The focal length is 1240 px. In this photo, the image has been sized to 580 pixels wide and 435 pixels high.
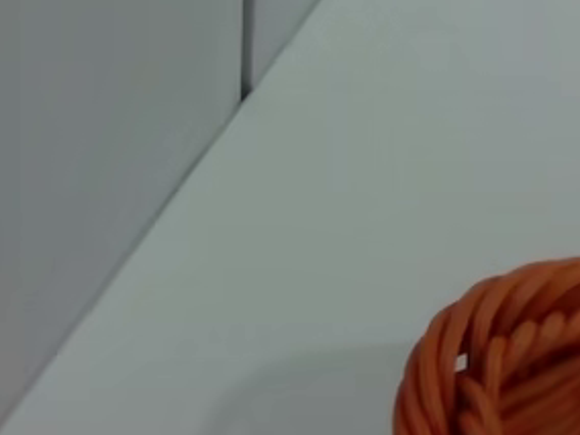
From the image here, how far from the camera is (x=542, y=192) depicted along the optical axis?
1.074 feet

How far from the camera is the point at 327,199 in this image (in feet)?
1.062

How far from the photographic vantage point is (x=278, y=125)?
13.19 inches

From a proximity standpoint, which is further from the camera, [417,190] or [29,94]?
[417,190]

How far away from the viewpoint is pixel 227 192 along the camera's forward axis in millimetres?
323

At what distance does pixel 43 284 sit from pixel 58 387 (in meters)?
0.035

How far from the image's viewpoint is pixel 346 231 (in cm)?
31.9

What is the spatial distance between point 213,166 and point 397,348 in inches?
2.67

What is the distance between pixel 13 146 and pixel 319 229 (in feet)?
0.361

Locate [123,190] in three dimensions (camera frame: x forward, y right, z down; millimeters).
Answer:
(287, -38, -6)

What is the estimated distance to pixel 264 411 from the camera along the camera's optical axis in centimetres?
29.4

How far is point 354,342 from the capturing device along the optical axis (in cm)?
30.3

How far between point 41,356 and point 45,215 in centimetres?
4.8

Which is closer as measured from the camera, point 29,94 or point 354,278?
point 29,94

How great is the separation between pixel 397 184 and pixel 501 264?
1.30 inches

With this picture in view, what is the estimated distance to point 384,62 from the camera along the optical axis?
13.67 inches

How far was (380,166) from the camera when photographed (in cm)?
33.0

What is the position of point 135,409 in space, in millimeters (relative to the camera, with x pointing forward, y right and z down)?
(292, -36, 45)

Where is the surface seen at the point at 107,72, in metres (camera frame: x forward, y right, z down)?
(0.249, -0.037, -0.029)
